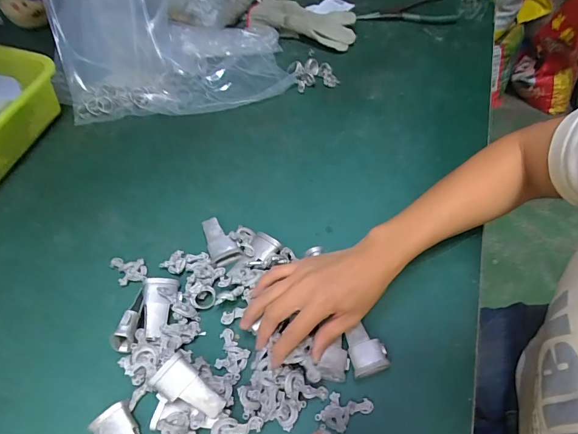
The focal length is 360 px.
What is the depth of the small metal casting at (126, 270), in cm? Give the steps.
Edge pixels: (109, 266), (146, 266)
Actual size ≈ 4.2 cm
Apparent size = 146 - 109 = 37 px
Depth = focal length * actual size / apparent size = 360 * 4.2 / 37 = 40.9 cm
